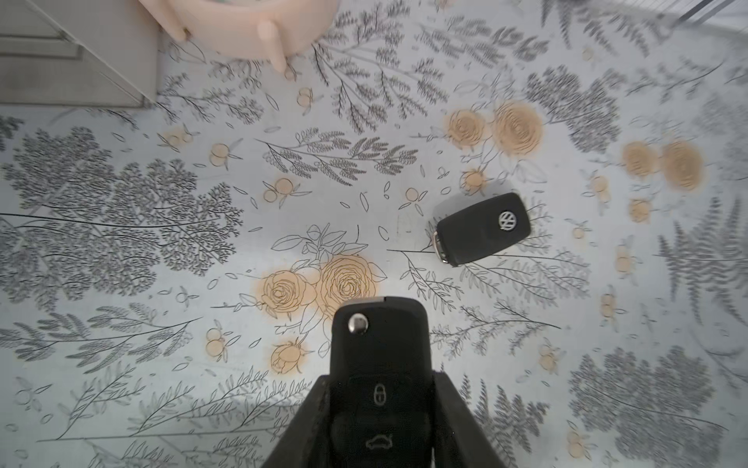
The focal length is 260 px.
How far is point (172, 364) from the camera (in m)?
0.17
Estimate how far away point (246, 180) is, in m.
0.18
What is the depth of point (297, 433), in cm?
6.9
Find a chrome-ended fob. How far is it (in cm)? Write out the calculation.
Position in the image: (489, 226)
Endpoints: (471, 206), (490, 254)
Apparent size = sqrt((490 - 471)**2 + (254 - 206)**2) = 52 px
True size ~ 3.3 cm
Distance from the camera = focal length * true size / apparent size = 260 * 3.3 / 52 = 16.5 cm
